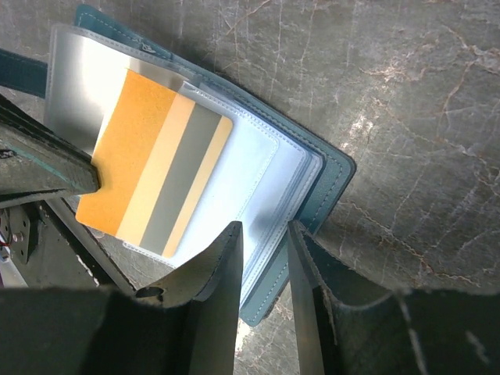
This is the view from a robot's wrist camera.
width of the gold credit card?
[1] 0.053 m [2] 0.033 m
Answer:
[1]
